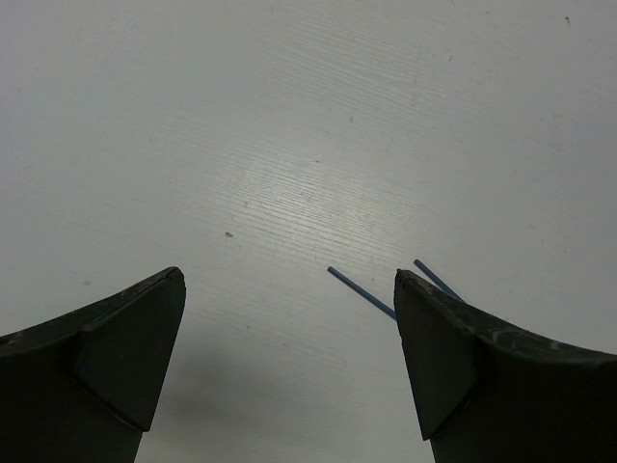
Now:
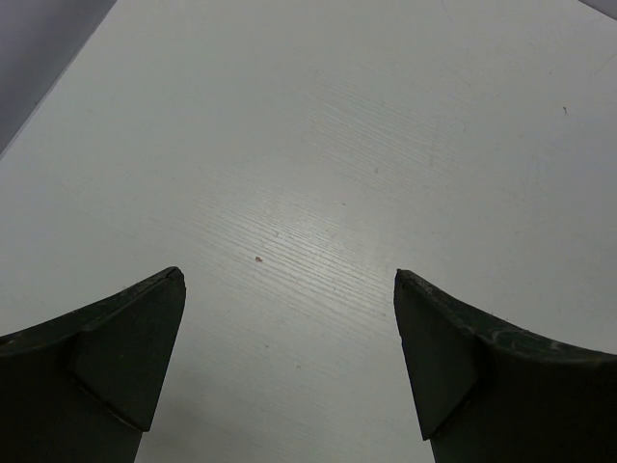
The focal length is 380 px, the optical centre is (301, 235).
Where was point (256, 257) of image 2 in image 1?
[226, 232]
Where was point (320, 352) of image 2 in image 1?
[306, 326]
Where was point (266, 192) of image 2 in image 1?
[229, 158]
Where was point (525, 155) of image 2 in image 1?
[522, 81]
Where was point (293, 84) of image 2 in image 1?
[247, 27]
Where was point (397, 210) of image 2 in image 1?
[379, 162]
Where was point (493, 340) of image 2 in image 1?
on the gripper
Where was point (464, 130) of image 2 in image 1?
[449, 59]
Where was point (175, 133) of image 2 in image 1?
[118, 102]
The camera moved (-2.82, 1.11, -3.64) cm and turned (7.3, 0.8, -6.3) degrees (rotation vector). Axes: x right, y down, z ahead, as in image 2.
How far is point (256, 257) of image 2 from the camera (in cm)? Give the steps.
In image 1: (226, 232)
Lens distortion: small
With the camera's turn undone = (226, 232) rotated by (-7.3, -0.8, 6.3) degrees = (218, 272)
Disparity in x = 218 - 256 = -38 px
Pixels from centre = 218 - 301 = -83 px
Depth = (focal length × move right - pixels from centre × move ahead) / disparity = (380 × (-2.82) - (-83) × (-3.64)) / (-38) = (-1071.6 - 302.12) / (-38) = -1373.72 / (-38) = 36.2 cm
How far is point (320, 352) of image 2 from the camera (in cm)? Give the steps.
In image 1: (306, 326)
Lens distortion: small
With the camera's turn undone = (306, 326) rotated by (-7.3, -0.8, 6.3) degrees = (288, 379)
Disparity in x = 288 - 320 = -32 px
Pixels from centre = 288 - 301 = -13 px
Depth = (focal length × move right - pixels from centre × move ahead) / disparity = (380 × (-2.82) - (-13) × (-3.64)) / (-32) = (-1071.6 - 47.32) / (-32) = -1118.92 / (-32) = 35.0 cm
